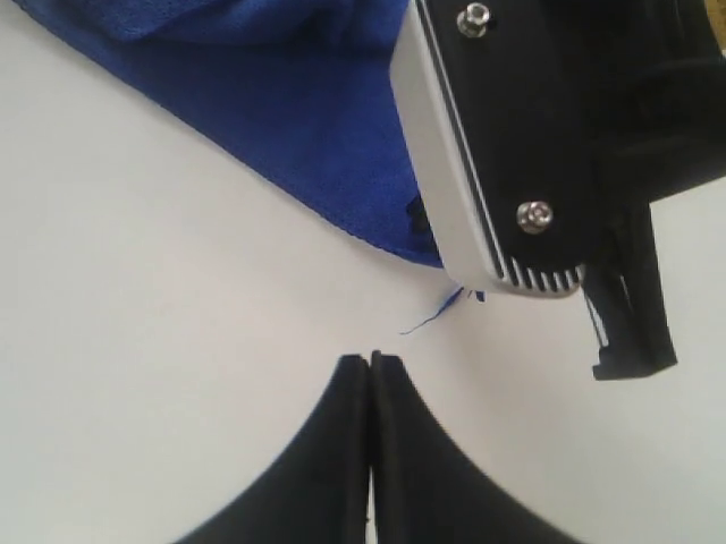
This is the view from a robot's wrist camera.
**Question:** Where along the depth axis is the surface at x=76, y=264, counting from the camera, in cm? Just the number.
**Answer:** 27.4

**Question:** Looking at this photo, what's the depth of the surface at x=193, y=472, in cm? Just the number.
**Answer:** 26.4

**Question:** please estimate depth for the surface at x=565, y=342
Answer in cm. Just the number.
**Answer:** 29.5

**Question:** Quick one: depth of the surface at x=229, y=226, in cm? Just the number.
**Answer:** 28.2

